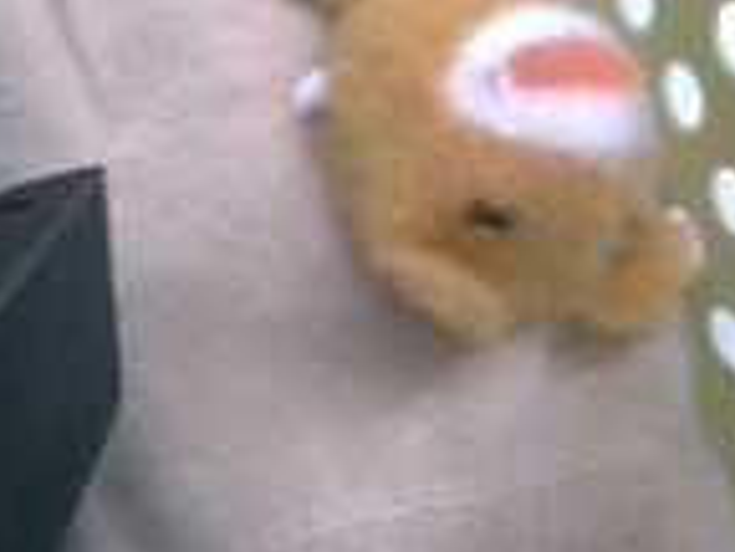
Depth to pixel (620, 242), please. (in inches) 4.7 inches
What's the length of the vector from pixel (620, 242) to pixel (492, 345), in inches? 0.7 inches
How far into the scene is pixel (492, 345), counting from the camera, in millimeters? 121 millimeters
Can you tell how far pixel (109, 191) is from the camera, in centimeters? 12.1 centimeters
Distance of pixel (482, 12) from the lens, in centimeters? 11.7 centimeters
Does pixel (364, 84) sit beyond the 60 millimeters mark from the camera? Yes
